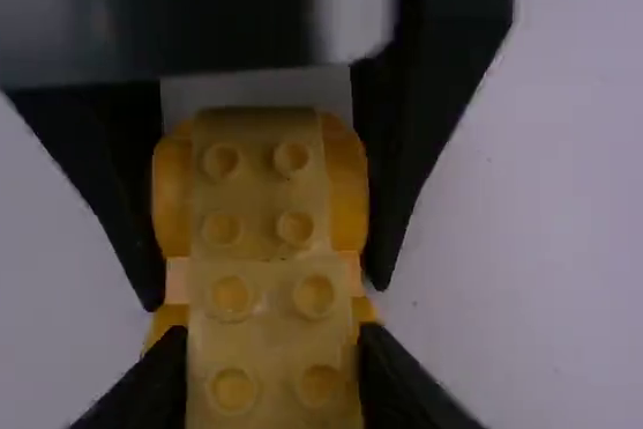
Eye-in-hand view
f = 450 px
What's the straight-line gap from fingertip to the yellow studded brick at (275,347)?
0.014 m
